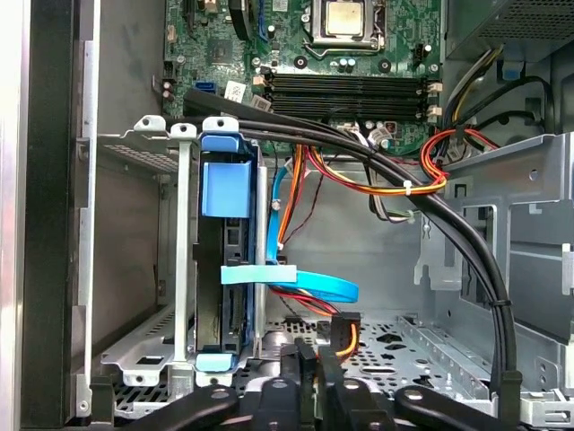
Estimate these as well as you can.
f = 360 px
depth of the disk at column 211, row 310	17 centimeters.
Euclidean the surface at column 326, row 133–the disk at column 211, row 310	14 centimeters.
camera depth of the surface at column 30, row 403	15 centimeters.
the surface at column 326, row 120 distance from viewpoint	29 centimeters.
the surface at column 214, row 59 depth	31 centimeters.
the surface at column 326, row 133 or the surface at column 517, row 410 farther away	The surface at column 326, row 133.
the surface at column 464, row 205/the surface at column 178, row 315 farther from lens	The surface at column 464, row 205.
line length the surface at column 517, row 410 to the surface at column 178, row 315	16 centimeters.
